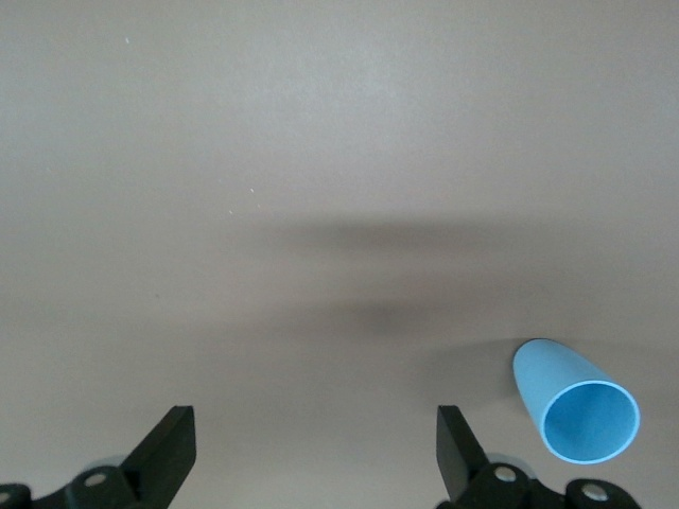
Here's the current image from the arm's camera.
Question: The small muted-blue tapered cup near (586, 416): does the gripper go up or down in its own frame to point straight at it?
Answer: Down

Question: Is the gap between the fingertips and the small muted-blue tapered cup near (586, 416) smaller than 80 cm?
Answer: Yes

